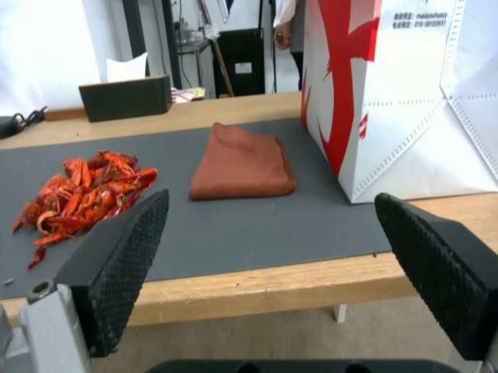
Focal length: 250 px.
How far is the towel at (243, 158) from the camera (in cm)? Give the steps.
Real size ≈ 13.8 cm
Edge pixels: (200, 161), (286, 157)
Apparent size = sqrt((286 - 200)^2 + (161 - 157)^2) = 86 px
Depth = focal length * real size / apparent size = 250 * 13.8 / 86 = 40.1 cm
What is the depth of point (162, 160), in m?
0.475
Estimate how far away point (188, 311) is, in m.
0.242
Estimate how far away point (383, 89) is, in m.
0.275
